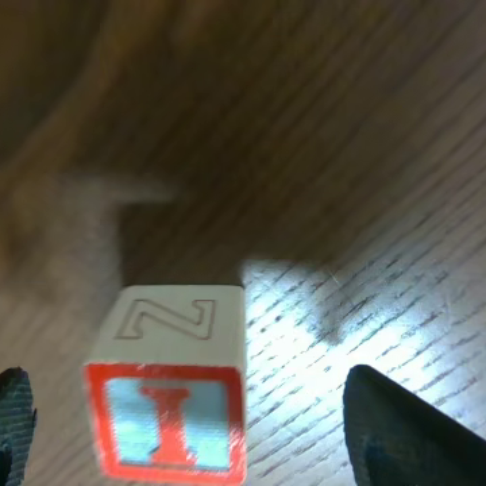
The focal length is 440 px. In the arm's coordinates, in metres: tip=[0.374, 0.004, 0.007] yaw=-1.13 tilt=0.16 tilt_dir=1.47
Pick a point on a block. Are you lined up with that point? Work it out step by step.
Block: pixel (166, 363)
Spot straight below the gripper: (181, 402)
Offset right in the image: about -0.001 m
Offset up in the image: about 0.018 m
Image right, in the arm's axes = (cos(yaw), sin(yaw)) = (cos(-1.13), sin(-1.13)) = (0.427, -0.904)
Image up, in the arm's axes = (-sin(yaw), cos(yaw)) = (0.904, 0.427)
Move = offset right * image right + offset up * image up = -0.001 * (0.427, -0.904) + 0.018 * (0.904, 0.427) = (0.016, 0.009) m
Goal = tip + move = (0.374, 0.004) + (0.016, 0.009) = (0.390, 0.013) m
Length of the move = sqrt(0.016^2 + 0.009^2) = 0.018 m
Lined up (within 0.02 m)? 0.018 < 0.02, so yes
